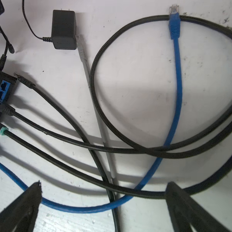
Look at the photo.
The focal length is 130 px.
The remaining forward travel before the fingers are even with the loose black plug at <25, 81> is 15.6 cm.
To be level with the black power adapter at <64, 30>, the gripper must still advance 17.2 cm.
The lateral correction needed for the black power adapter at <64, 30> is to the left.
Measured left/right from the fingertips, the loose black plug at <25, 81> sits 12.7 cm left.
